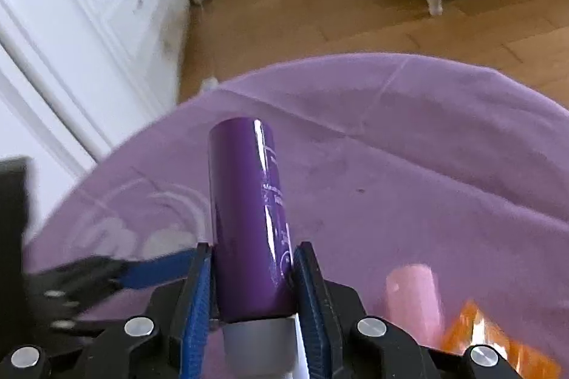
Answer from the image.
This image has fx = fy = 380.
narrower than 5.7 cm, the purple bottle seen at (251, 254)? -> yes
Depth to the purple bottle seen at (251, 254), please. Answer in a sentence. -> The purple bottle seen at (251, 254) sits about 11.6 cm away.
